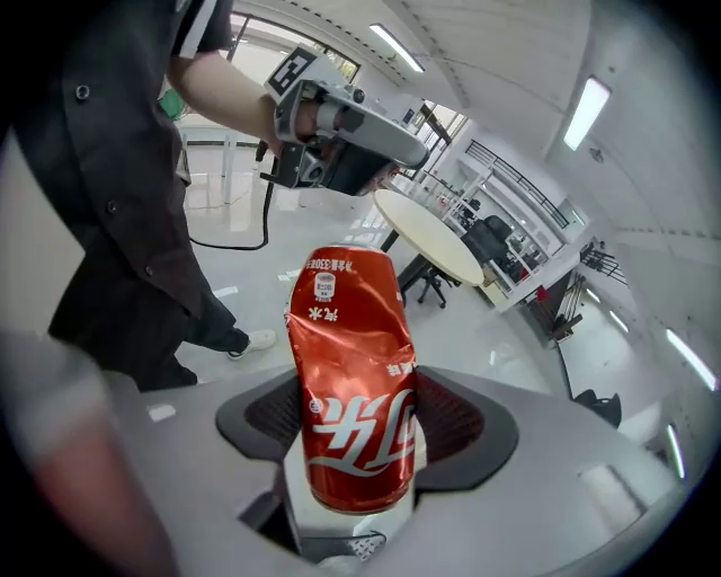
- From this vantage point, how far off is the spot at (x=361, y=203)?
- Roughly 2.83 m from the viewpoint.
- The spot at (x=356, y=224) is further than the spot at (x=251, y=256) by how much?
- Around 1.08 m deeper.
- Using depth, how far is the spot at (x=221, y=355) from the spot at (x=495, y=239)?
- I'd say 2.41 m.
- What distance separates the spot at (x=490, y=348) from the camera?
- 1.98 m.
